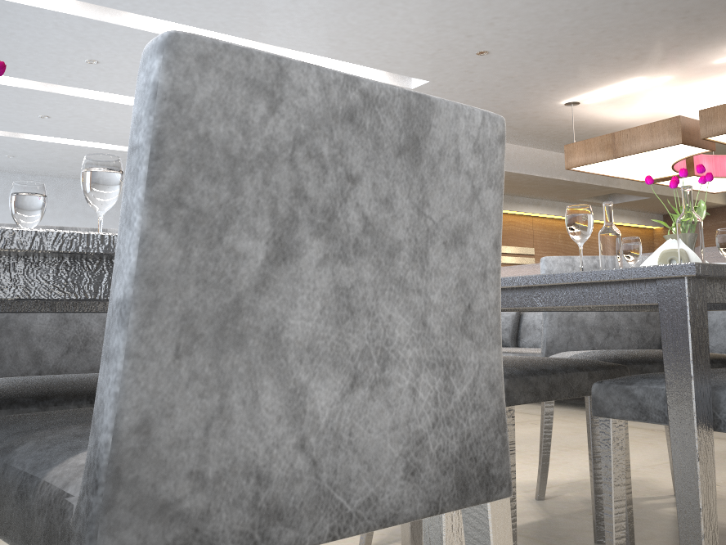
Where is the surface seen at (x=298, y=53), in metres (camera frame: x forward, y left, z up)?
(5.40, 0.50, 1.66)

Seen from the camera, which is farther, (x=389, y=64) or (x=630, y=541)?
(x=389, y=64)

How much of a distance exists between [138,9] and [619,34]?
3.21 m

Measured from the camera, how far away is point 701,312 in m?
1.09

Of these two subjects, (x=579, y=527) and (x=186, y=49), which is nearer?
(x=186, y=49)

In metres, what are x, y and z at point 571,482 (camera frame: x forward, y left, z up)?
(2.54, -0.72, -0.72)

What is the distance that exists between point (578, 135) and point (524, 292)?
6750mm

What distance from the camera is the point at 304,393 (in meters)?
0.58

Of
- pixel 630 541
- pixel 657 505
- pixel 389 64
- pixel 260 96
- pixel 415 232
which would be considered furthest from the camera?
pixel 389 64

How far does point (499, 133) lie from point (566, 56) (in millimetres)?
5005

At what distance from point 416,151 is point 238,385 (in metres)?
0.26

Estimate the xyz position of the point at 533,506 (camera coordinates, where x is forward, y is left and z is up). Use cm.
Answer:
(222, -51, -70)

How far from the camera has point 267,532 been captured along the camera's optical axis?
551 mm

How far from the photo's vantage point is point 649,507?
2.19m

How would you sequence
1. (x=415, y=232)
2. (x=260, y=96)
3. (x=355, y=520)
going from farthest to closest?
1. (x=415, y=232)
2. (x=355, y=520)
3. (x=260, y=96)

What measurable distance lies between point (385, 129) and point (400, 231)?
90 mm

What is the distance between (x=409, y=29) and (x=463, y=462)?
14.6ft

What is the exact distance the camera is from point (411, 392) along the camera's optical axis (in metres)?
0.65

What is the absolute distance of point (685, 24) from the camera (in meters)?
4.73

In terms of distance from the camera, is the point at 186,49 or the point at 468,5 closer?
the point at 186,49

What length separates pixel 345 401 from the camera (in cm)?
60

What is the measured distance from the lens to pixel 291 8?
4420mm

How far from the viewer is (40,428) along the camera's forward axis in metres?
0.69
